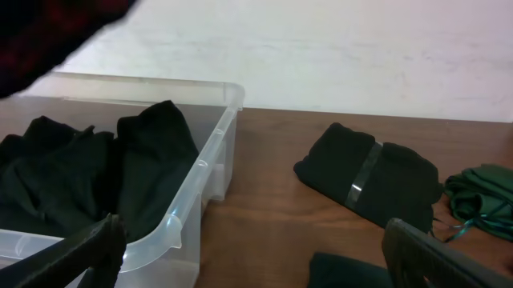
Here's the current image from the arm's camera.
> For the fingers to point straight at the dark green cloth at [337, 271], how much horizontal and vertical travel is needed (centimetres)? No need to be exact. Leave out the unit. Use signs: + is right and down.
[8, 15]
